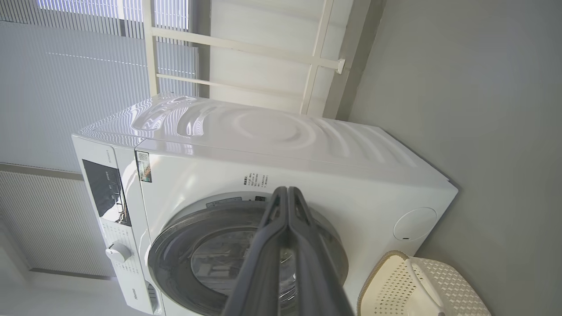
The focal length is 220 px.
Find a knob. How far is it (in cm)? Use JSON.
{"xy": [118, 252], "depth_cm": 50.4}
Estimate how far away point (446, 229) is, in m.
0.51
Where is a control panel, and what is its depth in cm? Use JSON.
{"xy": [105, 192], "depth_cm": 43.9}
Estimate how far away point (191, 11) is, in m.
1.02
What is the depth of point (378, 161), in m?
0.53
